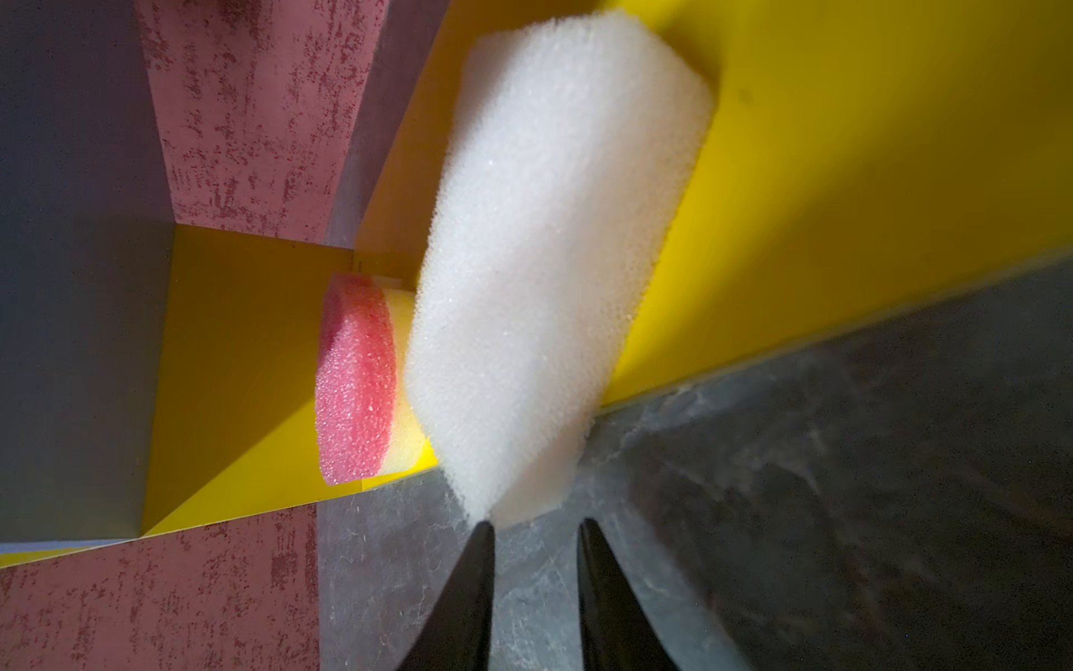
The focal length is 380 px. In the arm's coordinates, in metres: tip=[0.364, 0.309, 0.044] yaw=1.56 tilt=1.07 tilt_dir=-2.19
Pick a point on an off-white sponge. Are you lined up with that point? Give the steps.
Off-white sponge: at (540, 232)
Where the gripper would land if lowered vertically: (609, 510)
Gap right in the picture ≈ 0.010 m (measured parallel to the ground, though from here the point appears left of the landing spot)
Gap up in the picture ≈ 0.070 m
Picture right, in the arm's axes = (cos(yaw), sin(yaw)) = (cos(1.56), sin(1.56)) = (0.011, 1.000)
Picture up, in the arm's axes = (-sin(yaw), cos(yaw)) = (-1.000, 0.011)
Move = gap right · picture right + gap up · picture up = 0.010 · (0.011, 1.000) + 0.070 · (-1.000, 0.011) = (-0.070, 0.011) m
Target = tip + move = (0.364, 0.309) + (-0.070, 0.011) = (0.294, 0.320) m
Length of the move = √((-0.070)² + 0.011²) = 0.071 m
Lined up (within 0.02 m)? 0.071 ≥ 0.02, so no
